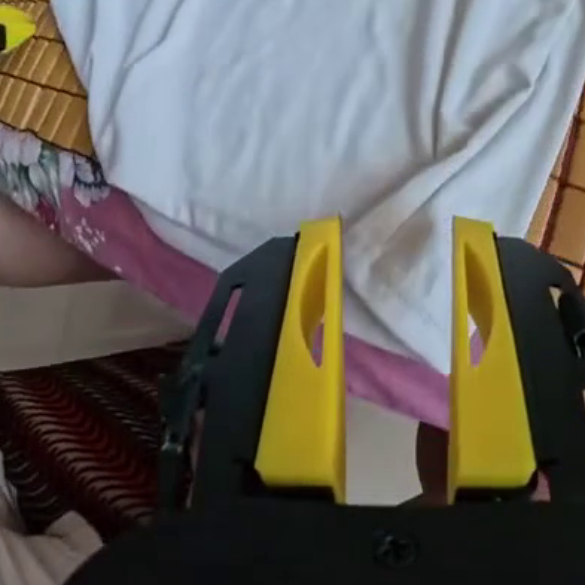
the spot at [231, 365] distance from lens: 82 mm
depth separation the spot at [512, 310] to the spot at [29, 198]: 239 mm
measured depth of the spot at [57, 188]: 289 mm
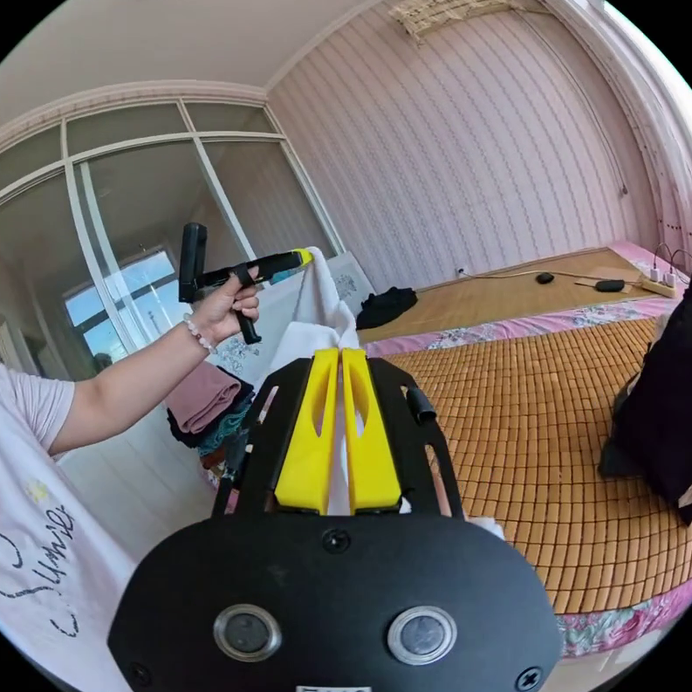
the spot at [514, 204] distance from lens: 1241 mm
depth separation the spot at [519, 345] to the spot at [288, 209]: 1075 mm
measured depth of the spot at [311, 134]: 1607 mm
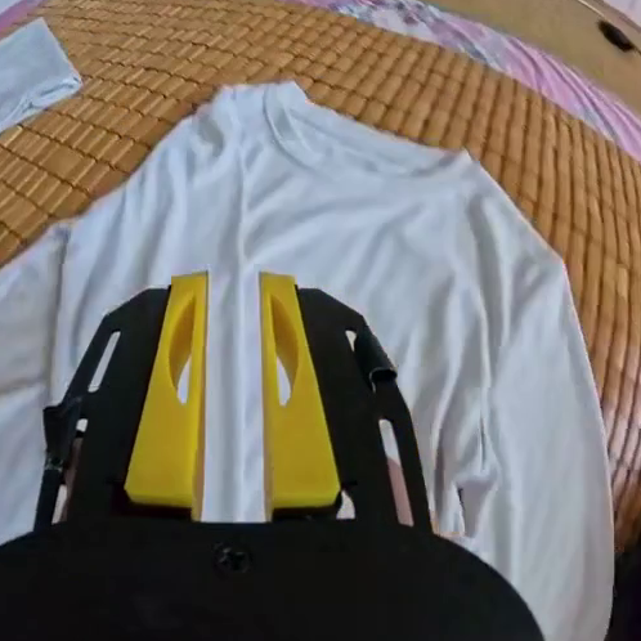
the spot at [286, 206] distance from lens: 298 mm
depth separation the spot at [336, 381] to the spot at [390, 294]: 200 mm
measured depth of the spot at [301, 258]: 285 mm
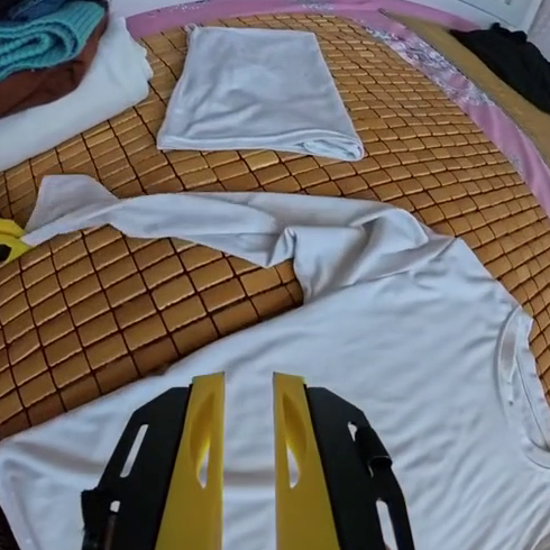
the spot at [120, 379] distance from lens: 240 mm
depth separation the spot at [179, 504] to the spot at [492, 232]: 333 mm
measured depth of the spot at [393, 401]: 266 mm
